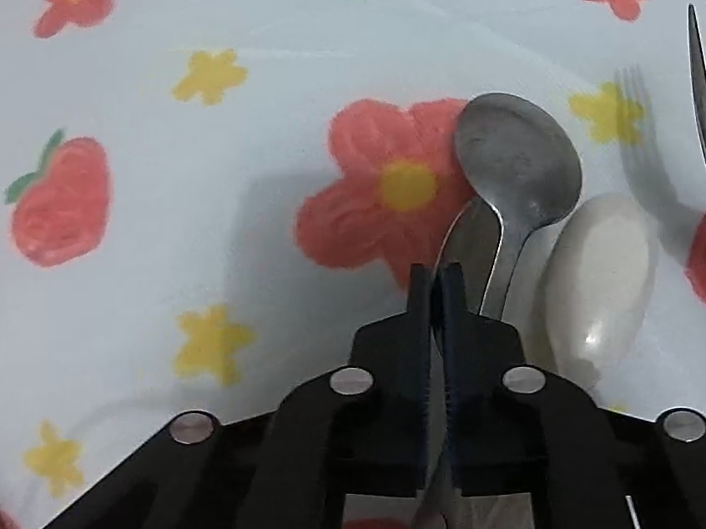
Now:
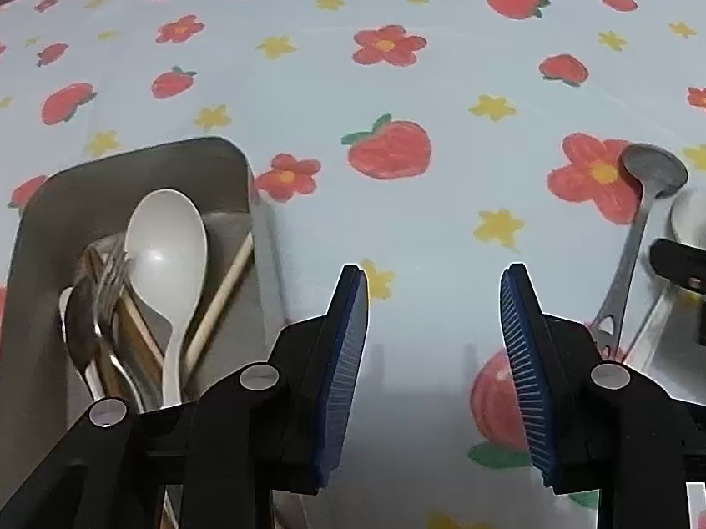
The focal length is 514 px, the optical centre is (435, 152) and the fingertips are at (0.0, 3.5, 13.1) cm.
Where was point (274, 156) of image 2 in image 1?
out of view
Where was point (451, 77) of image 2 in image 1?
[158, 27]
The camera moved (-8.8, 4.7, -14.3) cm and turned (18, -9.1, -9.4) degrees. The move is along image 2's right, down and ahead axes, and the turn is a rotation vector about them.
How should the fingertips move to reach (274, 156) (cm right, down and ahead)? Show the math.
Same point in image 1: out of view, so can't triangulate
Depth by eye ≈ 29.2 cm
Right of the camera ≈ -9.5 cm
Down from the camera ≈ 0.3 cm
From the fingertips = (right, down, depth) − fingertips = (-9.5, 0.3, 29.2) − (0.0, 3.5, 13.1) = (-9.5, -3.2, 16.1) cm
If I closed now, would that point be between the fingertips? no
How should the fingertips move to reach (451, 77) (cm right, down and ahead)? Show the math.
Same point in image 1: (158, 27)
Lens distortion: too large to triangulate
Depth by eye ≈ 34.9 cm
Right of the camera = (x − centre x) × depth ÷ focal length = (451 − 435) × 34.9 ÷ 514 = 1.1 cm
Down from the camera = (y − centre y) × depth ÷ focal length = (77 − 152) × 34.9 ÷ 514 = -5.1 cm
From the fingertips = (right, down, depth) − fingertips = (1.1, -5.1, 34.9) − (0.0, 3.5, 13.1) = (1.1, -8.6, 21.8) cm
If I closed now, would that point be between the fingertips? no
